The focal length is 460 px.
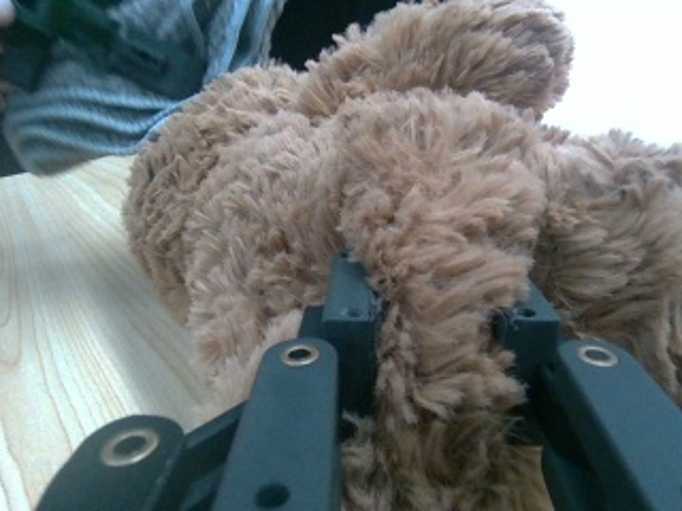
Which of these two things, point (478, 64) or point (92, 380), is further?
point (92, 380)

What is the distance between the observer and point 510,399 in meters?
0.072

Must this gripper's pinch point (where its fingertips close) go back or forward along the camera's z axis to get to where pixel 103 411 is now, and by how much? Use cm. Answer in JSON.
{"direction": "forward", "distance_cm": 10.1}

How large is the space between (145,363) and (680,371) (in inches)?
8.81

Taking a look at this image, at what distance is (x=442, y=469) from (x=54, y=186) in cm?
46.7

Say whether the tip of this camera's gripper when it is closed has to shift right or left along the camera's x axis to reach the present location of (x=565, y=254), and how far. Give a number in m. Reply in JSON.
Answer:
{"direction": "right", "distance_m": 0.027}

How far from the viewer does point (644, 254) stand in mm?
87

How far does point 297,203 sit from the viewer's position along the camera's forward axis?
102 millimetres

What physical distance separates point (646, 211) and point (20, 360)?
10.81 inches

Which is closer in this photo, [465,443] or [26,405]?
[465,443]

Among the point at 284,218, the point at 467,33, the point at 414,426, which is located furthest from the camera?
the point at 467,33

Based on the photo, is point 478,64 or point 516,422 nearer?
point 516,422

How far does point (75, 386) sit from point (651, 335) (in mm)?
235

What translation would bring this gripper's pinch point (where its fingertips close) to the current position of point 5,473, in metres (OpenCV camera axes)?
(-0.146, 0.077, 0.077)

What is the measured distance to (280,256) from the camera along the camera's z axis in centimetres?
10.3

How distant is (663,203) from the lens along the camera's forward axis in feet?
0.286

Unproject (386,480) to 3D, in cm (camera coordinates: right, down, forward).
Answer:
(0.7, 3.6, 7.3)

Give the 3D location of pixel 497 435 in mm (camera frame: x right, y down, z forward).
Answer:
(25, 29, 73)

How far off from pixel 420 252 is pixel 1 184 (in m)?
0.491

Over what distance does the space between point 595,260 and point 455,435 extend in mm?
46

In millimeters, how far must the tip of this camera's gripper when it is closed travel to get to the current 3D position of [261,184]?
45

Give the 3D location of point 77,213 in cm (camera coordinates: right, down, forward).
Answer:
(-20.9, -3.3, 38.7)

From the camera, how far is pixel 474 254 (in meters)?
0.080

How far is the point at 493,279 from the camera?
3.06 inches

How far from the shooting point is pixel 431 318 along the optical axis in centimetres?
7.7

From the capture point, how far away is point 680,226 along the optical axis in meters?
0.086

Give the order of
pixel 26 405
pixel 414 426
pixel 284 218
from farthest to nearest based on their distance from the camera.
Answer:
pixel 26 405, pixel 284 218, pixel 414 426
